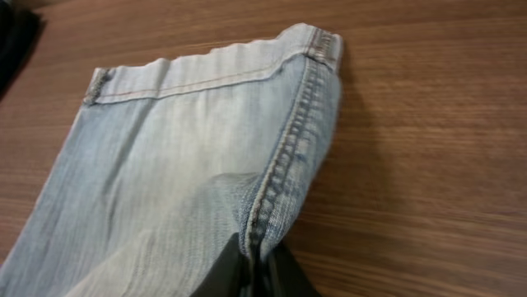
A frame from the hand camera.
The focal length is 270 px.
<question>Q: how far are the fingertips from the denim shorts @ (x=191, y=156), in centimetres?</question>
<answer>8.5 centimetres</answer>
